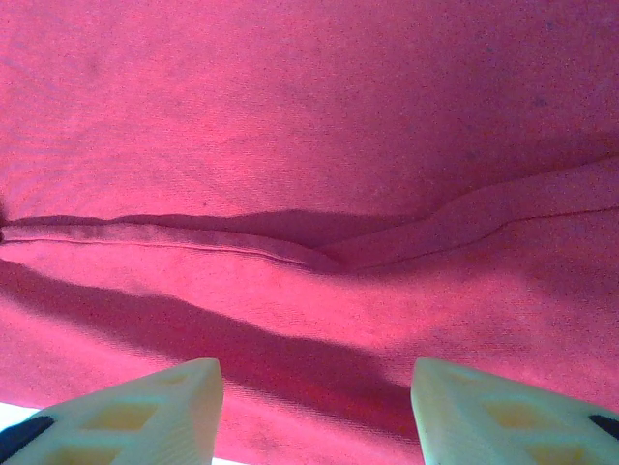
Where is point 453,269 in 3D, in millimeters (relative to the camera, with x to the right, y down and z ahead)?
(49, 12, 131)

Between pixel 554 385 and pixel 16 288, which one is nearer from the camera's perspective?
pixel 554 385

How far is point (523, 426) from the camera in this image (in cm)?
6.5

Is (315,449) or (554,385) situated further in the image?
(315,449)

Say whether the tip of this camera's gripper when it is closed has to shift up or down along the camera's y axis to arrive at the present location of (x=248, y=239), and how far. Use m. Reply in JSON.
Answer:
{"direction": "up", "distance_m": 0.033}

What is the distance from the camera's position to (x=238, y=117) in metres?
0.157

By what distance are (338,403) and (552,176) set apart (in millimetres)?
110

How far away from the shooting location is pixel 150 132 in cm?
17.3

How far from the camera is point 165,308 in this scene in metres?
0.174

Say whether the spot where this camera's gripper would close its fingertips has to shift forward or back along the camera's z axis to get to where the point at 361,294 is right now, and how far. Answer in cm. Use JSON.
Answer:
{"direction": "forward", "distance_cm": 5.1}

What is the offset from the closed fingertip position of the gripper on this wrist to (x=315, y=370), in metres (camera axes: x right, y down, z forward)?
(0.001, 0.019, 0.058)

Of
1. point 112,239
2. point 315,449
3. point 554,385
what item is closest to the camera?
point 554,385

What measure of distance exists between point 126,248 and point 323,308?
0.103 metres

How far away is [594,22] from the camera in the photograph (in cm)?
11.3

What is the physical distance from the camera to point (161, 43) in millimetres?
168

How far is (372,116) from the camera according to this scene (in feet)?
0.453

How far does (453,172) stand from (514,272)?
1.53 inches

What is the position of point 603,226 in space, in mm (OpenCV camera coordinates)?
(90, -3, 115)

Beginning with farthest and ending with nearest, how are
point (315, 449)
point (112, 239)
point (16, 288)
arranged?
point (16, 288) > point (112, 239) > point (315, 449)

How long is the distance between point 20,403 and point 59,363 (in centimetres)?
4.2

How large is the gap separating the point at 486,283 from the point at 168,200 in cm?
13.6

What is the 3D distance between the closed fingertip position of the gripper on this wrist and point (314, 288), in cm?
6.0

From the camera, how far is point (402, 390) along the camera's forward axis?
0.462 feet

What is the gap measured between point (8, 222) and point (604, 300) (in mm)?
282

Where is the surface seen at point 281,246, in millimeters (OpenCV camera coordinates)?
(-11, 4, 150)

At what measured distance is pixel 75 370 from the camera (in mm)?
200
